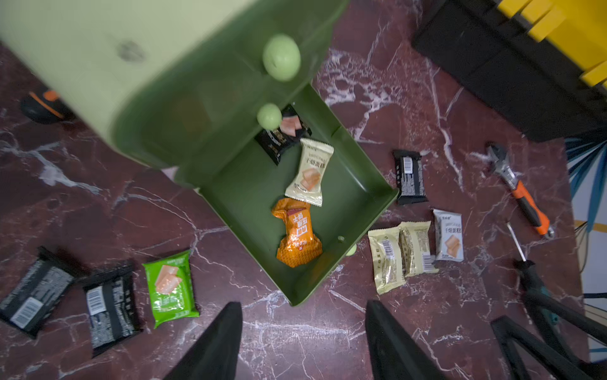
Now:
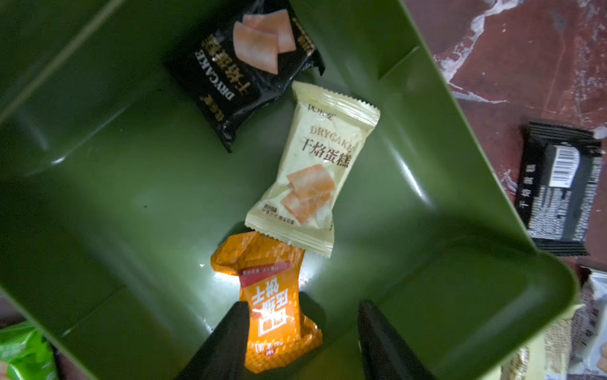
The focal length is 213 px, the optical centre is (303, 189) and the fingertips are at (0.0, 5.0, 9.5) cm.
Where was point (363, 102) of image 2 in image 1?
[326, 144]
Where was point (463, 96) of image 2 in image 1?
[366, 141]
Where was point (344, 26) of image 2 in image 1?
[317, 119]
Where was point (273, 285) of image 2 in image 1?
[300, 215]
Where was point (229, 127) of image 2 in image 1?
[279, 155]
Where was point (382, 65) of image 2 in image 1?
[332, 132]
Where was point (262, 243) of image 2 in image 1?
[293, 201]
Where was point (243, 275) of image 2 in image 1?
[288, 211]
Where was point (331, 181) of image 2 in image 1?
[319, 173]
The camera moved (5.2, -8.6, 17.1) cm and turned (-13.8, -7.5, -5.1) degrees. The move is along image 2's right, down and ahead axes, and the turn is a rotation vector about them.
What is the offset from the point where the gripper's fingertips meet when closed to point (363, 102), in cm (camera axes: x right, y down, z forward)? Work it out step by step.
In image 1: (326, 144)
Lens distortion: small, but non-square pixels can throw off triangulation
Depth by eye ≈ 12.1 cm
Right of the camera ≈ 3.4 cm
Down from the camera ≈ -4.6 cm
From the fingertips = (right, down, depth) − fingertips = (3.4, -4.6, 12.1) − (0.0, 5.0, 9.5) = (3.4, -9.6, 2.6) cm
If I closed now, would that point be between the fingertips? no
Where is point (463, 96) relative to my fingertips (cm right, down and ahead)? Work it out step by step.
In image 1: (366, 141)
Lens distortion: small
Corrected for the turn = (366, 141) rotated by (13.8, 7.5, 5.1) degrees = (412, 87)
Parallax in x = 412 − 463 = -51 px
Pixels from centre = 412 − 303 = 109 px
Depth = (focal length × move right − pixels from centre × move ahead) ÷ parallax = (213 × 5.2 − 109 × 17.1) ÷ (-51) = (1107.6 − 1863.9) ÷ (-51) = -756.3 ÷ (-51) = 14.8 cm
Right of the camera ≈ 11.3 cm
Down from the camera ≈ -6.0 cm
From the fingertips = (right, down, depth) − fingertips = (11.3, -6.0, 14.8) − (0.0, 5.0, 9.5) = (11.3, -11.0, 5.3) cm
If I closed now, would that point be between the fingertips? no
